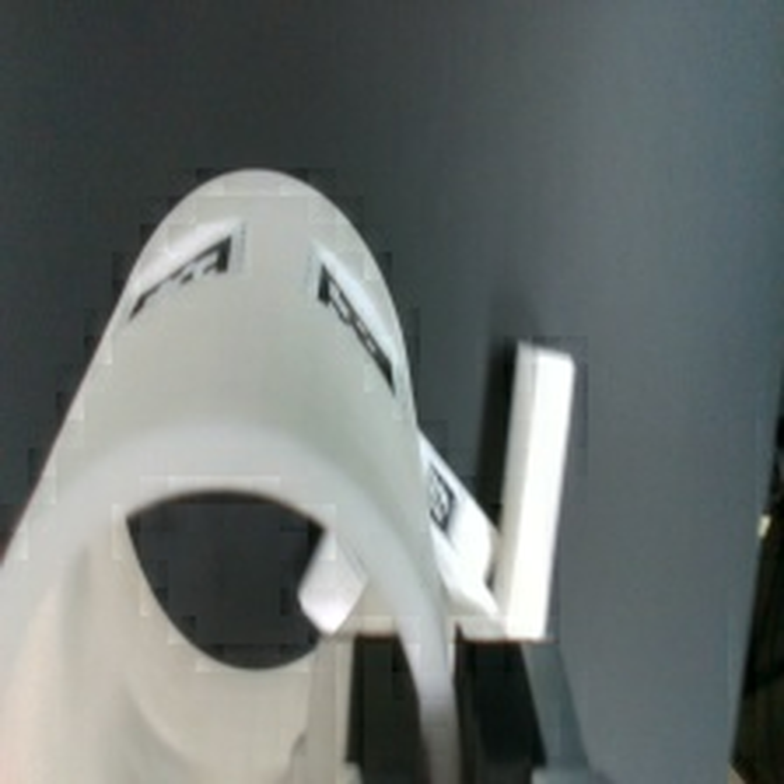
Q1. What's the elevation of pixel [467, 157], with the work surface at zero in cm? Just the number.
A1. 0.0

